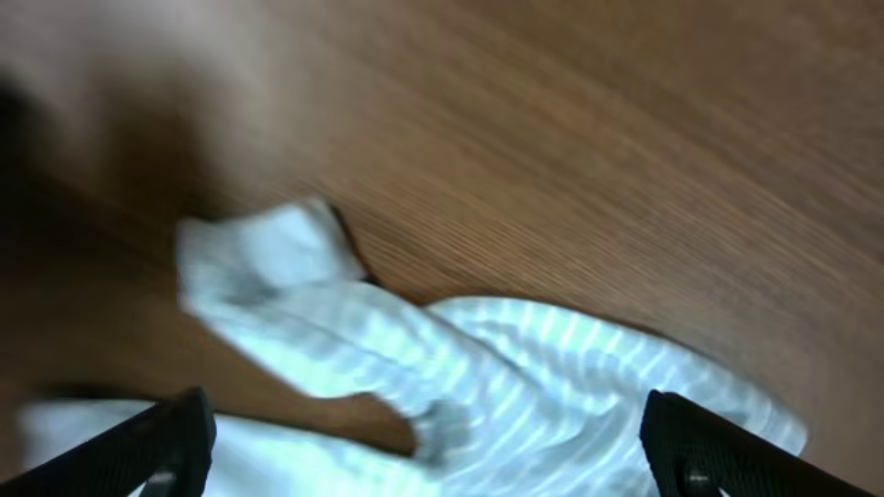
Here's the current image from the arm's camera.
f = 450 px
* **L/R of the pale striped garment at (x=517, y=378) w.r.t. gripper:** right
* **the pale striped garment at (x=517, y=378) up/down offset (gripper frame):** down 5.8 cm
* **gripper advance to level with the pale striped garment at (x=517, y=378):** 7.7 cm
